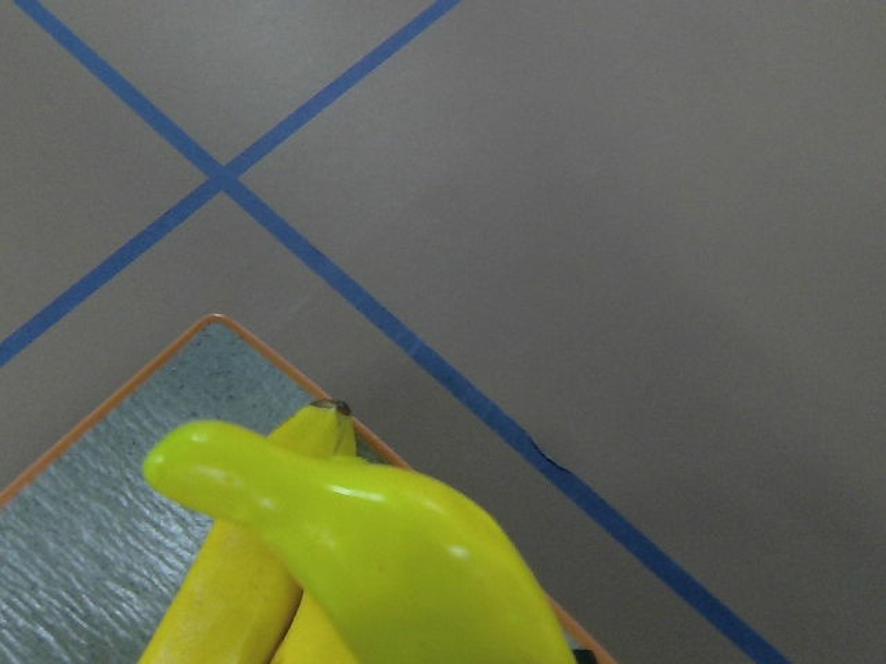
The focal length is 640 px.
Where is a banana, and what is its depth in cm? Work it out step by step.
Pixel: (413, 573)
Edges: (320, 606), (429, 479)
Size in pixels = √((429 - 320)² + (606 - 479)²) = 167 px
True size ≈ 3.1 cm
Depth = focal length × true size / size in pixels = 640 × 3.1 / 167 = 11.9 cm
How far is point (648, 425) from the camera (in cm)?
28.9
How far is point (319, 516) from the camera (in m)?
0.122
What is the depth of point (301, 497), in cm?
12.5
